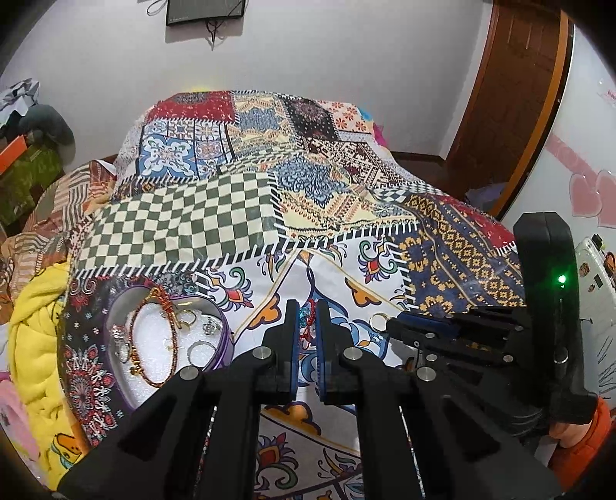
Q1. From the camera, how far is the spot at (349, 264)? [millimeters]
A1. 220 millimeters

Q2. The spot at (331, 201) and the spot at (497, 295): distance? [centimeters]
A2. 22.3 centimeters

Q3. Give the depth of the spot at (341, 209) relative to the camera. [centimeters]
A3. 27.2 centimeters

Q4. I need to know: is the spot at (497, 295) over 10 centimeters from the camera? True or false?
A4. True

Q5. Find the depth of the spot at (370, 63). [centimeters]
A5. 114.5 centimeters

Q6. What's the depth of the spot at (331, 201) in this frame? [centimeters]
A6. 27.6 centimeters

